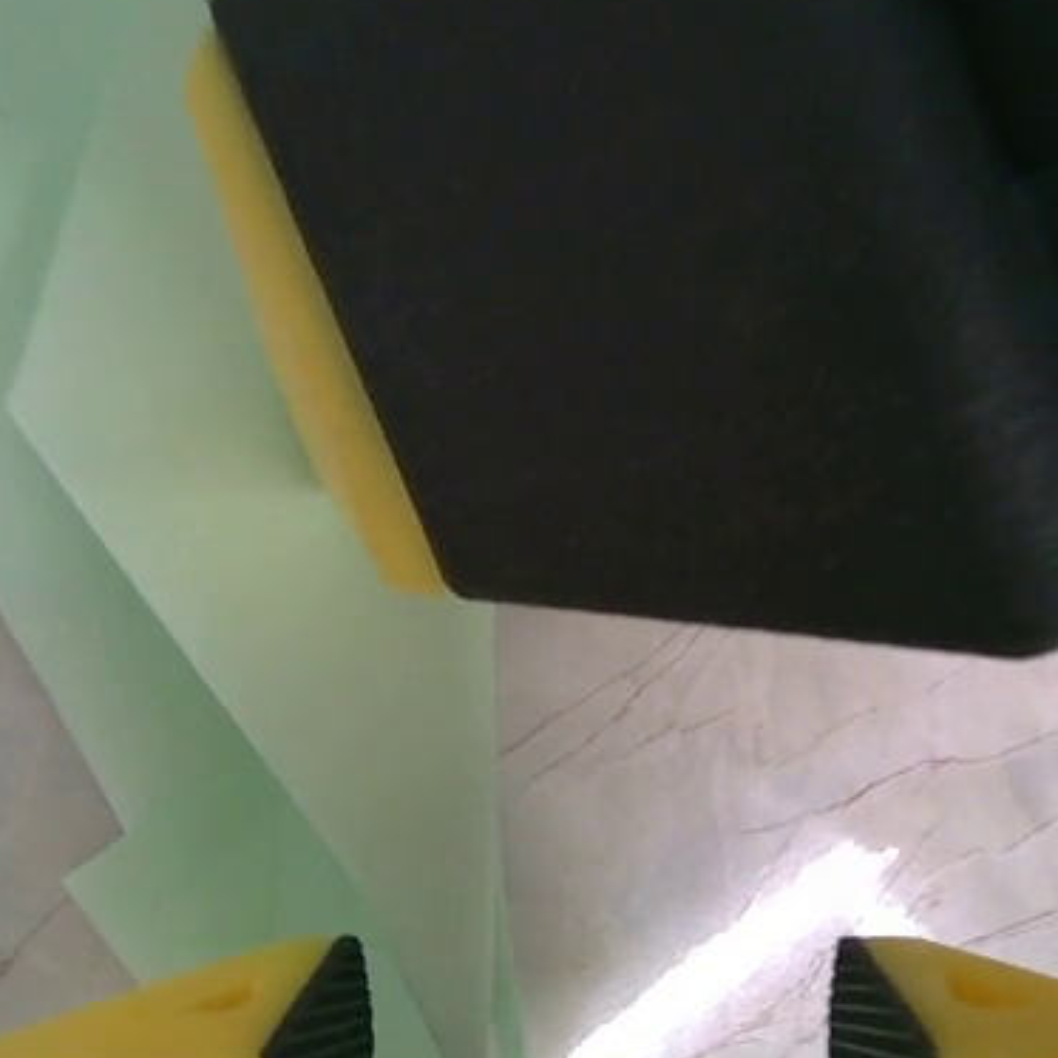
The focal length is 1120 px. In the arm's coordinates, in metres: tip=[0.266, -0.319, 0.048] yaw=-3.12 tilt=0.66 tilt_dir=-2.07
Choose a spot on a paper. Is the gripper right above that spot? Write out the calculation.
Paper: at (265, 656)
Where the gripper would land: (496, 927)
Gap right in the image ~ -0.025 m
Gap up in the image ~ 0.030 m
Image right, in the arm's axes = (cos(yaw), sin(yaw)) = (cos(-3.12), sin(-3.12)) = (-1.000, -0.022)
Image up, in the arm's axes = (-sin(yaw), cos(yaw)) = (0.022, -1.000)
Move = gap right * image right + gap up * image up = -0.025 * (-1.000, -0.022) + 0.030 * (0.022, -1.000) = (0.026, -0.029) m
Goal = tip + move = (0.266, -0.319) + (0.026, -0.029) = (0.292, -0.348) m
Distance to move = sqrt(0.026**2 + (-0.029)**2) = 0.039 m
Lined up (within 0.02 m)? 0.039 >= 0.02, so no
